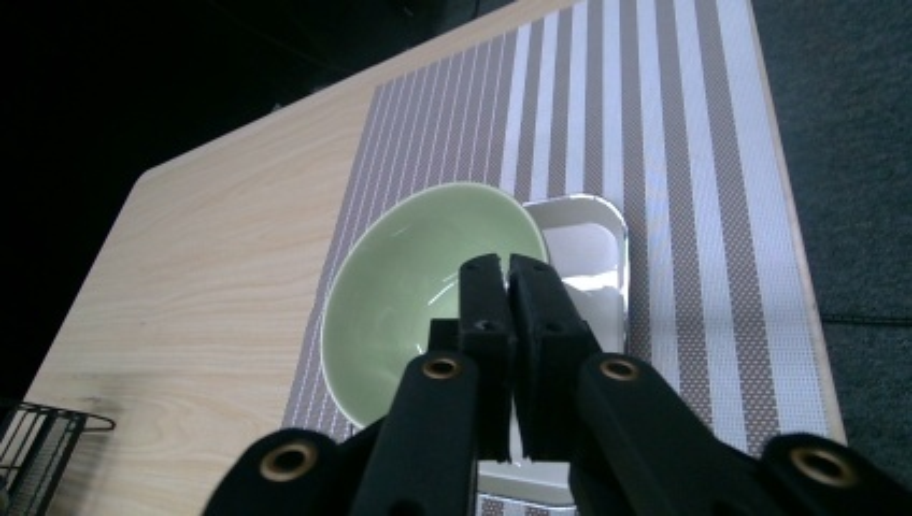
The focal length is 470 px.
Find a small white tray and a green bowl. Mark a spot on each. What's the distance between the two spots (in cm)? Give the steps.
Small white tray: pixel (577, 220), depth ≈ 25.7 cm
Green bowl: pixel (461, 220), depth ≈ 23.9 cm
Offset in the image plane ≈ 6.4 cm
Depth offset = 25.7 - 23.9 = 1.8 cm
Distance = √(offset in the image plane² + depth offset²) = √(6.4² + 1.8²) = 6.6 cm
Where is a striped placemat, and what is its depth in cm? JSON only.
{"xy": [605, 104], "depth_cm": 29.1}
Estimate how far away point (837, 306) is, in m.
0.695
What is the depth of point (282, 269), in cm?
40.2
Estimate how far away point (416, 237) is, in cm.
25.0
